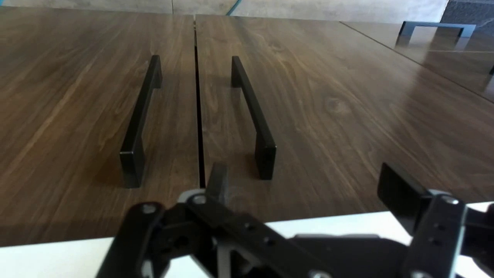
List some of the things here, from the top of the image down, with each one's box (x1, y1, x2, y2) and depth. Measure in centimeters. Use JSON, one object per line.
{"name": "brown wooden cabinet", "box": [0, 7, 199, 245], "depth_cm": 37.0}
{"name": "brown wooden cabinet", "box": [196, 16, 494, 221], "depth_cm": 37.3}

